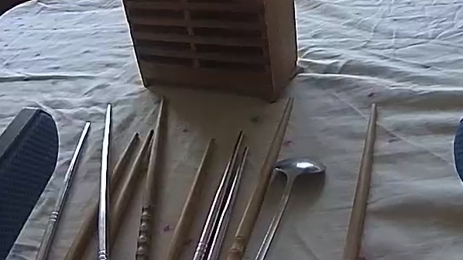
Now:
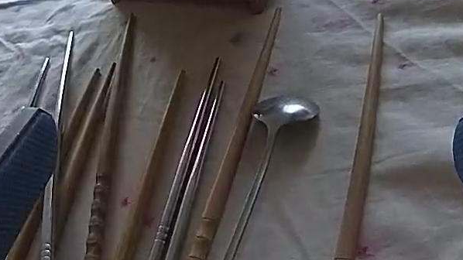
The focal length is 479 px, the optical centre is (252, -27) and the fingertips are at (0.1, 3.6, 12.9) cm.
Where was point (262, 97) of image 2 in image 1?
[280, 159]
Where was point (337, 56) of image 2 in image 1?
[339, 133]
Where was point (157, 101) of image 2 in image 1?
[191, 160]
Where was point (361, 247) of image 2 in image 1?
[360, 257]
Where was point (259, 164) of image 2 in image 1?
[280, 202]
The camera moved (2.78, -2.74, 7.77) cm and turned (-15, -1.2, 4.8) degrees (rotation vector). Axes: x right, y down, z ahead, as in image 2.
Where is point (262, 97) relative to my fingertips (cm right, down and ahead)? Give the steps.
Same point in image 1: (280, 159)
Lens distortion: too large to triangulate
Depth ≈ 26.3 cm
Right of the camera ≈ 0.6 cm
Down from the camera ≈ 7.0 cm
Offset = (right, down, depth) - fingertips = (0.6, 7.0, 26.3) - (0.1, 3.6, 12.9) = (0.5, 3.4, 13.4) cm
Would the fingertips close on that exact spot? no
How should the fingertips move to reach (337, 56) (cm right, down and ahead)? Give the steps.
Same point in image 1: (339, 133)
Lens distortion: too large to triangulate
Depth ≈ 27.9 cm
Right of the camera ≈ 5.1 cm
Down from the camera ≈ 4.9 cm
Offset = (right, down, depth) - fingertips = (5.1, 4.9, 27.9) - (0.1, 3.6, 12.9) = (5.0, 1.3, 15.0) cm
Would the fingertips close on that exact spot? no
